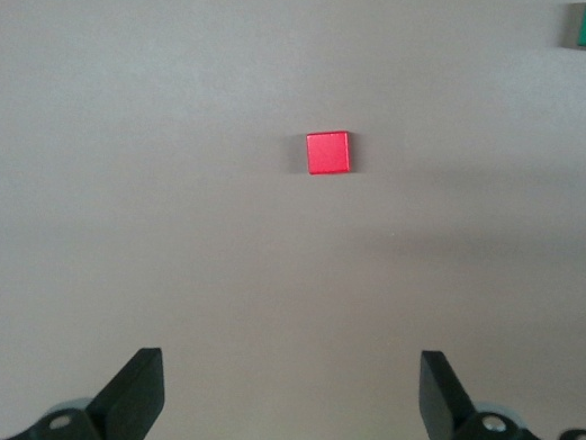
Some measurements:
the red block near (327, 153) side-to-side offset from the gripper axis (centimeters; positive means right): 2.0
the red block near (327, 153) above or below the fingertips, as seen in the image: above
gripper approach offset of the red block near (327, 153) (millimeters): 376
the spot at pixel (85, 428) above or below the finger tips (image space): below
